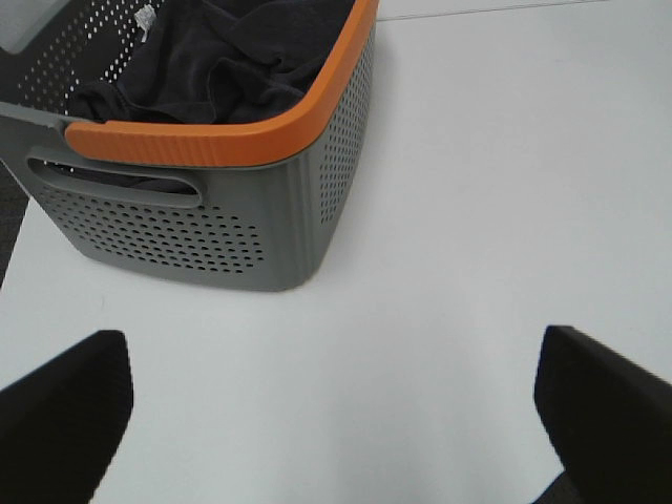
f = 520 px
The range from the camera to the dark navy-grey terry towel at (226,63) is 46.3cm.
The surface at (623,264) appears at a camera distance of 45.0cm.
Measured from the camera, the surface at (289,368) sits behind the surface at (543,402) by 28.4cm.
The surface at (645,219) has a depth from the camera of 47.9cm.
The camera sees the surface at (130,299) at a depth of 44.6cm.
The surface at (66,407) appears at a camera distance of 9.3cm.
The surface at (287,117) has a depth from the camera of 28.9cm.
The 3D distance between the surface at (66,407) and the dark navy-grey terry towel at (226,63) comes to 41.4cm.
